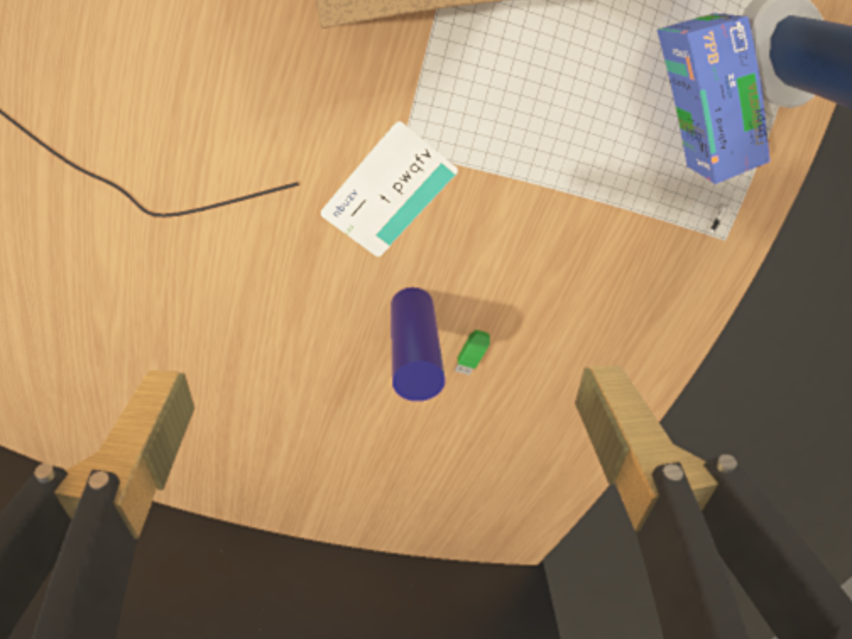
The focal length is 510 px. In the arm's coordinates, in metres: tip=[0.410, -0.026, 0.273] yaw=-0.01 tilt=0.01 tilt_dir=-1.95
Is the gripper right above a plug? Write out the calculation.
Plug: pixel (472, 352)
Going straight down, the gripper lands at: (384, 153)
Error right in the image ≈ 0.069 m
Error up in the image ≈ -0.158 m
Image right, in the arm's axes = (cos(yaw), sin(yaw)) = (cos(-0.01), sin(-0.01)) = (1.000, -0.010)
Image up, in the arm's axes = (-sin(yaw), cos(yaw)) = (0.010, 1.000)
Move = error right × image right + error up × image up = 0.069 × (1.000, -0.010) + (-0.158) × (0.010, 1.000) = (0.067, -0.159) m
Target = tip + move = (0.410, -0.026) + (0.067, -0.159) = (0.477, -0.185) m
Distance to move = √(0.067² + (-0.159)²) = 0.173 m
Lined up (within 0.02 m)? 0.173 ≥ 0.02, so no
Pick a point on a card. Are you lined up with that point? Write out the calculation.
Card: pixel (389, 190)
Going straight down, the gripper lands at: (384, 153)
Error right in the image ≈ 0.003 m
Error up in the image ≈ -0.026 m
Image right, in the arm's axes = (cos(yaw), sin(yaw)) = (cos(-0.01), sin(-0.01)) = (1.000, -0.010)
Image up, in the arm's axes = (-sin(yaw), cos(yaw)) = (0.010, 1.000)
Move = error right × image right + error up × image up = 0.003 × (1.000, -0.010) + (-0.026) × (0.010, 1.000) = (0.003, -0.026) m
Target = tip + move = (0.410, -0.026) + (0.003, -0.026) = (0.413, -0.052) m
Distance to move = √(0.003² + (-0.026)²) = 0.026 m
Lined up (within 0.02 m)? 0.026 ≥ 0.02, so no
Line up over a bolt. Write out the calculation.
Bolt: pixel (720, 215)
Going straight down, the gripper lands at: (384, 153)
Error right in the image ≈ 0.265 m
Error up in the image ≈ -0.037 m
Image right, in the arm's axes = (cos(yaw), sin(yaw)) = (cos(-0.01), sin(-0.01)) = (1.000, -0.010)
Image up, in the arm's axes = (-sin(yaw), cos(yaw)) = (0.010, 1.000)
Move = error right × image right + error up × image up = 0.265 × (1.000, -0.010) + (-0.037) × (0.010, 1.000) = (0.265, -0.040) m
Target = tip + move = (0.410, -0.026) + (0.265, -0.040) = (0.675, -0.066) m
Distance to move = √(0.265² + (-0.040)²) = 0.268 m
Lined up before the move (within 0.02 m)? 0.268 ≥ 0.02, so no
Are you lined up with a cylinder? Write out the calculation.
Cylinder: pixel (415, 345)
Going straight down, the gripper lands at: (384, 153)
Error right in the image ≈ 0.018 m
Error up in the image ≈ -0.103 m
Image right, in the arm's axes = (cos(yaw), sin(yaw)) = (cos(-0.01), sin(-0.01)) = (1.000, -0.010)
Image up, in the arm's axes = (-sin(yaw), cos(yaw)) = (0.010, 1.000)
Move = error right × image right + error up × image up = 0.018 × (1.000, -0.010) + (-0.103) × (0.010, 1.000) = (0.017, -0.103) m
Target = tip + move = (0.410, -0.026) + (0.017, -0.103) = (0.427, -0.129) m
Distance to move = √(0.017² + (-0.103)²) = 0.104 m
Lined up (within 0.02 m)? 0.104 ≥ 0.02, so no
